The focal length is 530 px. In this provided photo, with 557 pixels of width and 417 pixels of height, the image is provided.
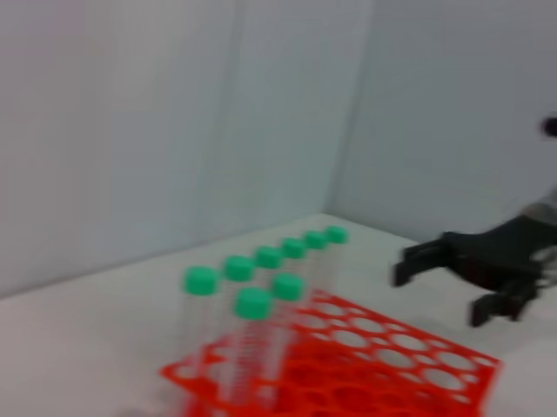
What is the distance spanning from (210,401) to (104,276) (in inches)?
11.91

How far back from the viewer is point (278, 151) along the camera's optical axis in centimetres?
80.5

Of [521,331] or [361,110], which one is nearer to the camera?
[521,331]

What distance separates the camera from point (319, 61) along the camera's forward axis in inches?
32.04

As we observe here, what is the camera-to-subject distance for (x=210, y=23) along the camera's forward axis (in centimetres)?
59.2

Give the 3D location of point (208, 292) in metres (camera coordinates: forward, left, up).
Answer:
(0.304, 0.037, -0.047)

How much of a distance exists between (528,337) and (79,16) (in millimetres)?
575

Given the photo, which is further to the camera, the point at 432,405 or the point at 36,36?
the point at 36,36

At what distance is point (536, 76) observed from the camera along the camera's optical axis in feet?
2.718

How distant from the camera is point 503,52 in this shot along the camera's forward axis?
846mm

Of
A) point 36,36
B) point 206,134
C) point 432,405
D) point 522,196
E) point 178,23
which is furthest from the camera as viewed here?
point 522,196

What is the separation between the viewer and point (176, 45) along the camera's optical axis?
560 mm

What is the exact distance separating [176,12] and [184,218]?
0.805 feet

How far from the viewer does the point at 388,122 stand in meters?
0.952

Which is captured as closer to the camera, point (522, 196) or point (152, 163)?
point (152, 163)

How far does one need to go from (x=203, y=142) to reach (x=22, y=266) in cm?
25.2

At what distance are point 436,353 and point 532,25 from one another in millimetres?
627

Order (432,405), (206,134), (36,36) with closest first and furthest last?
(432,405), (36,36), (206,134)

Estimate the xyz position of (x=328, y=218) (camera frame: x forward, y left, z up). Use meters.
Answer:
(0.987, -0.104, -0.015)

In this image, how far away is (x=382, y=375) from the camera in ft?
1.211

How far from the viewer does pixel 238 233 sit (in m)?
0.786

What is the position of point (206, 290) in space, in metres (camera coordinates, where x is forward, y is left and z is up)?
(0.304, 0.038, -0.046)

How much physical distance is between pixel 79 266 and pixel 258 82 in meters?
0.327
